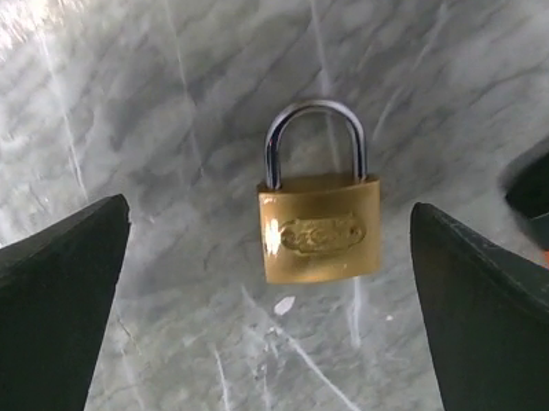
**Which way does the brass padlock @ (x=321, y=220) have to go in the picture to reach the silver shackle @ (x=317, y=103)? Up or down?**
Up

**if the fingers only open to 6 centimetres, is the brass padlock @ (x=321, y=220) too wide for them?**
No

